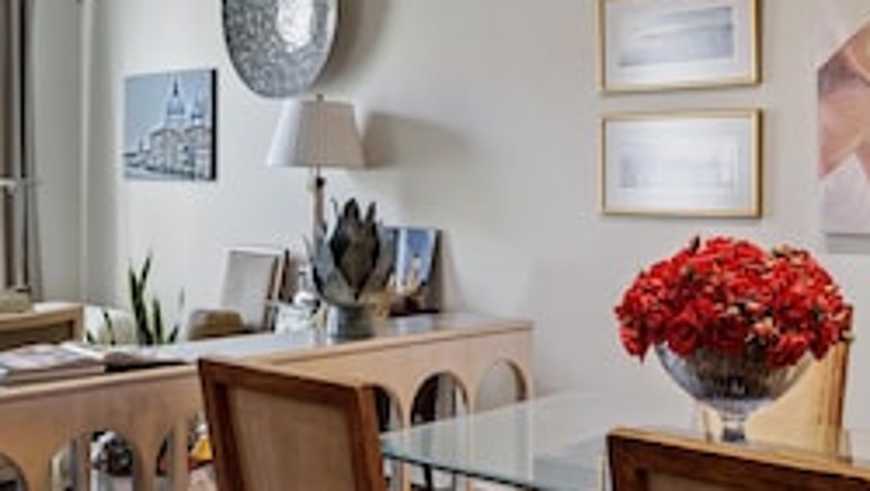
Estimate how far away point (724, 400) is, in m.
2.264
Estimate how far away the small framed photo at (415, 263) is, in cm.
474.6
